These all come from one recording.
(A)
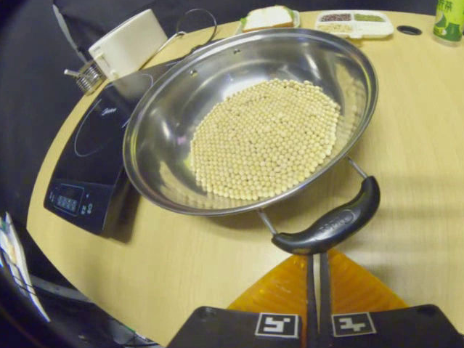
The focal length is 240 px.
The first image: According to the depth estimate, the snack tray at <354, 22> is 33.2 centimeters from the camera.
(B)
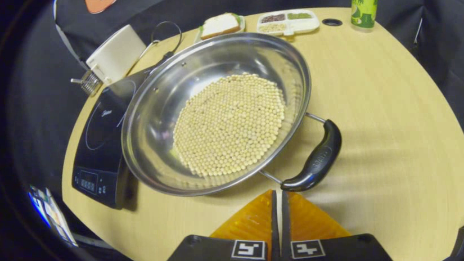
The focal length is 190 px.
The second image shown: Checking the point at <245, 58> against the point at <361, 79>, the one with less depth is the point at <361, 79>.
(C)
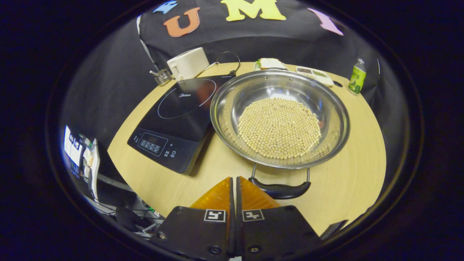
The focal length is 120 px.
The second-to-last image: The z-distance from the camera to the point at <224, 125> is 26.3 centimeters.
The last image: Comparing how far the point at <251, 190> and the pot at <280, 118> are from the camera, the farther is the pot at <280, 118>.
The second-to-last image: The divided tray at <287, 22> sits 37.6 centimeters from the camera.
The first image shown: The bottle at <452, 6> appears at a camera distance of 15.1 centimeters.
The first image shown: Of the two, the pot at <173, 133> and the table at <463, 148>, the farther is the pot.
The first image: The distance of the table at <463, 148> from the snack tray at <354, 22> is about 37.1 centimeters.
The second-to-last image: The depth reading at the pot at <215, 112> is 28.3 centimeters.
